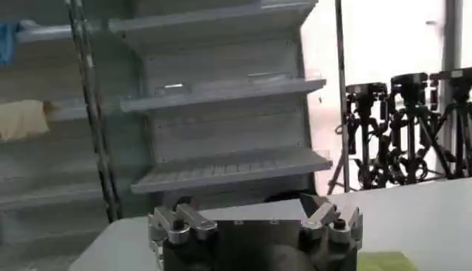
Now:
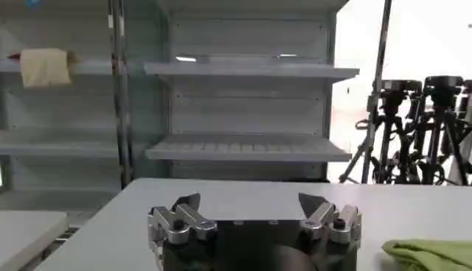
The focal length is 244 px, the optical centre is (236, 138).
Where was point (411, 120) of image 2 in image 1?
[383, 120]
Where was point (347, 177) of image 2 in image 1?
[336, 182]
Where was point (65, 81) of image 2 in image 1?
[43, 130]
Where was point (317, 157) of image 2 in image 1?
[302, 169]
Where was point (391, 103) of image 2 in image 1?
[364, 106]
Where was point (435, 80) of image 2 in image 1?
[400, 79]
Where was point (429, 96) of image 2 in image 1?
[398, 93]
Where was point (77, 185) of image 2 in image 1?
[69, 229]
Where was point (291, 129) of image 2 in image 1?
[274, 144]
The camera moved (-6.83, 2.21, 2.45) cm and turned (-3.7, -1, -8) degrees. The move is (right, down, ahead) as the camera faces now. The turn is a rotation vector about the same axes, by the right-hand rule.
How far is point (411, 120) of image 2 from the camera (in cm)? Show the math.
In image 1: (383, 120)
Lens distortion: small
Corrected for the turn = (383, 120) rotated by (3.7, 1, 8) degrees = (392, 125)
Disparity in x = 392 - 411 = -19 px
Pixels from centre = 392 - 236 = 156 px
Depth = (focal length * move right - pixels from centre * move ahead) / disparity = (244 * (-6.83) - 156 * 2.45) / (-19) = (-1666.52 - 382.2) / (-19) = -2048.72 / (-19) = 107.8 cm
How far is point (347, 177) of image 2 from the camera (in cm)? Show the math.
In image 1: (336, 182)
Lens distortion: small
Corrected for the turn = (336, 182) rotated by (3.7, 1, 8) degrees = (334, 180)
Disparity in x = 334 - 347 = -13 px
Pixels from centre = 334 - 236 = 98 px
Depth = (focal length * move right - pixels from centre * move ahead) / disparity = (244 * (-6.83) - 98 * 2.45) / (-13) = (-1666.52 - 240.1) / (-13) = -1906.62 / (-13) = 146.7 cm
